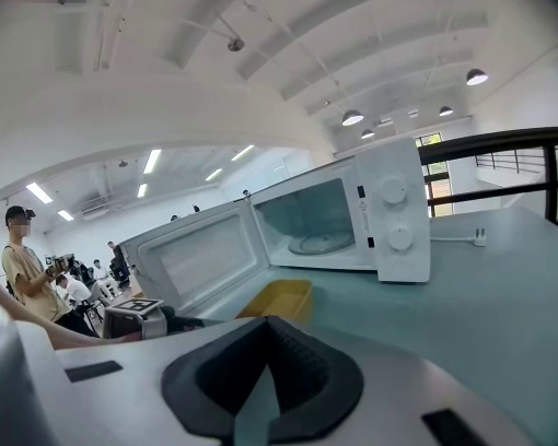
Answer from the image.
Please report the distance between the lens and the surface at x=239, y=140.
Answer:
roughly 2.862 m
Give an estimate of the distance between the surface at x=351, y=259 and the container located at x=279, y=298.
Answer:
roughly 0.183 m
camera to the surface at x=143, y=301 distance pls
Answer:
roughly 0.181 m
